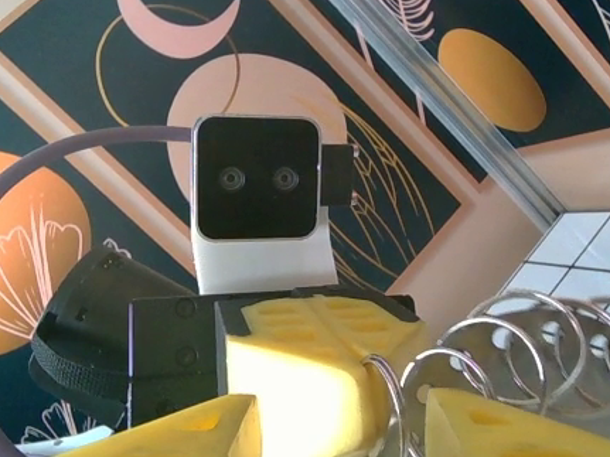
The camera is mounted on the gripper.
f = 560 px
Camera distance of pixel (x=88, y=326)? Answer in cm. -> The camera sees pixel (x=88, y=326) at a depth of 24.1 cm.
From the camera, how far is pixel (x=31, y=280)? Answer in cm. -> From where the picture was taken, pixel (x=31, y=280) is about 71.7 cm away.
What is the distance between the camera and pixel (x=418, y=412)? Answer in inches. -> The estimated depth of pixel (x=418, y=412) from the camera is 4.6 in.
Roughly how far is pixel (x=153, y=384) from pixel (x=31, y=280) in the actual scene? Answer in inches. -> The Euclidean distance from pixel (x=153, y=384) to pixel (x=31, y=280) measures 24.4 in.
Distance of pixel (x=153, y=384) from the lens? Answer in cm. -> In camera coordinates, pixel (x=153, y=384) has a depth of 17.5 cm.
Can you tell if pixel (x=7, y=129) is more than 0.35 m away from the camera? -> yes
